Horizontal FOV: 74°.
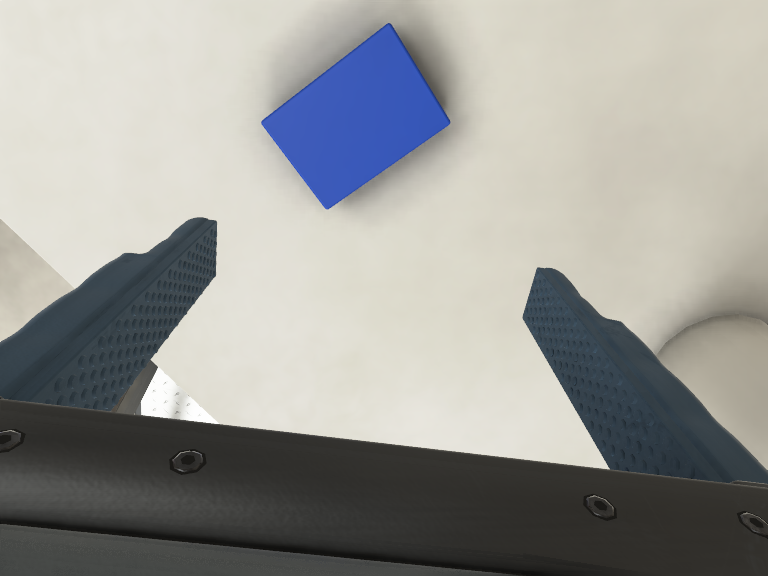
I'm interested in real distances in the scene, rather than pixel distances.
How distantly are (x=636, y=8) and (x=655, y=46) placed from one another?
1.11 inches

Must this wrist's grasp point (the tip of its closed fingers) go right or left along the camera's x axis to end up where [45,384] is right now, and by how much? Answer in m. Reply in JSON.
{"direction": "left", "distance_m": 0.061}

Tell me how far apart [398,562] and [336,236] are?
1.099ft

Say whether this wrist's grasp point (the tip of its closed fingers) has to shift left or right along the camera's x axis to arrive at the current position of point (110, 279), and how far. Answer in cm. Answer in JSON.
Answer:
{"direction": "left", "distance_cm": 7.1}

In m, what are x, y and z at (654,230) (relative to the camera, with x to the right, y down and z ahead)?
(0.207, -0.044, 0.389)

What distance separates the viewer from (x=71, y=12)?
32.6 centimetres

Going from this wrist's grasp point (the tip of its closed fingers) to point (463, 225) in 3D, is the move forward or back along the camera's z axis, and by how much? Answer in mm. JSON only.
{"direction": "forward", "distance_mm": 177}

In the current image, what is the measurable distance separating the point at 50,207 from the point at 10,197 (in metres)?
0.028

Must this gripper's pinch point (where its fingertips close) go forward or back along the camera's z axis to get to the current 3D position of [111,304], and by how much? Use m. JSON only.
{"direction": "back", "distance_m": 0.083}

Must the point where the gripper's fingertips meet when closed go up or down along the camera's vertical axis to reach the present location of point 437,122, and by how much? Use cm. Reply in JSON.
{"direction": "up", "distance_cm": 9.8}

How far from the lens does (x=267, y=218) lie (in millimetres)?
381

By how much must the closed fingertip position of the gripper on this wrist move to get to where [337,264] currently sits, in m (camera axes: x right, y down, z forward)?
(-0.033, -0.011, 0.188)

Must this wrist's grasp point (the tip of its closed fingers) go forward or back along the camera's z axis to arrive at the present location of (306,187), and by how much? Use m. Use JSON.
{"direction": "forward", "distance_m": 0.164}

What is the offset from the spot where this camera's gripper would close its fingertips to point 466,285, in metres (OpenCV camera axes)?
(0.069, 0.005, 0.196)

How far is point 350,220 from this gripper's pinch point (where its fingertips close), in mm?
181

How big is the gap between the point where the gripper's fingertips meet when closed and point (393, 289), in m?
0.197

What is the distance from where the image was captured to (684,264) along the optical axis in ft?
1.312

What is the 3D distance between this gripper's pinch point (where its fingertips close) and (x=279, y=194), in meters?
0.192

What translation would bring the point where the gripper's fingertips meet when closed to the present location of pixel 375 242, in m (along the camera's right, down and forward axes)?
(-0.003, -0.028, 0.181)

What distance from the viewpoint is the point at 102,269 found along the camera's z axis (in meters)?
0.142
